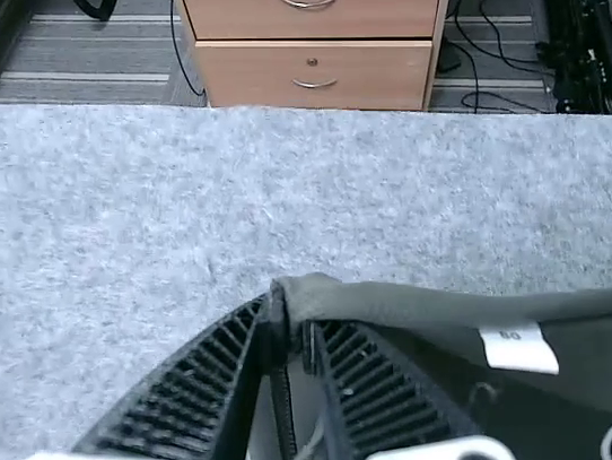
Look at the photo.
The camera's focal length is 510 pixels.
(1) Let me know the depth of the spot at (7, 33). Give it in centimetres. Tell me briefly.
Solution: Approximately 143.1 centimetres.
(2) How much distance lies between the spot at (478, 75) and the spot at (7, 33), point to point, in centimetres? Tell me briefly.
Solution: Straight line: 126.8 centimetres.
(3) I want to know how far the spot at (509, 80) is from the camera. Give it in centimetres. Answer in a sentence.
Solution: It's 116.3 centimetres away.
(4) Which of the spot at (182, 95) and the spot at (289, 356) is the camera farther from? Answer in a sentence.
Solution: The spot at (182, 95) is deeper.
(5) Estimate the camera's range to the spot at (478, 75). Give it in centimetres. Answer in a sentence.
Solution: Its depth is about 118.3 centimetres.
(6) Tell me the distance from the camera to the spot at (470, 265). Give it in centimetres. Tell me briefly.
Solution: 23.8 centimetres.
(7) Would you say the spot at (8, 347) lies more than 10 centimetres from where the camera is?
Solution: Yes
